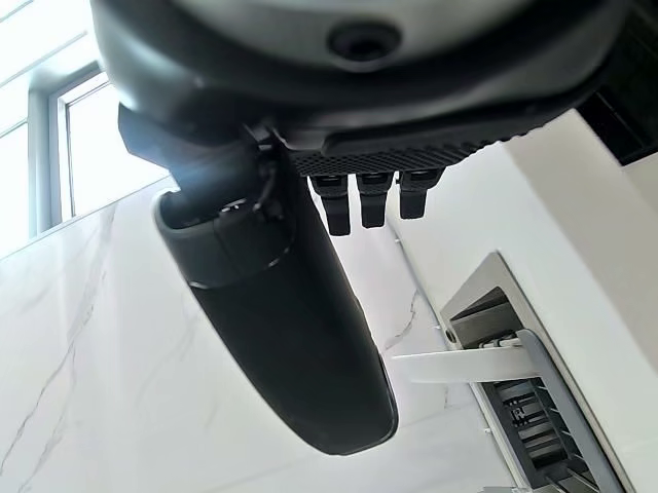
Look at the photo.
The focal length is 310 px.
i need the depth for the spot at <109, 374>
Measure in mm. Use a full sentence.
The z-distance from the camera to the spot at <109, 374> is 709 mm.
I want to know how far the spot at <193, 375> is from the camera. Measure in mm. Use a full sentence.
Seen from the camera, the spot at <193, 375> lies at a depth of 673 mm.
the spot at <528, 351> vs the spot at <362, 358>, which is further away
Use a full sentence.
Of the spot at <528, 351> and the spot at <362, 358>, the camera is farther from the spot at <528, 351>.
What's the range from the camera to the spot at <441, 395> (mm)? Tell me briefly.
The depth of the spot at <441, 395> is 574 mm.
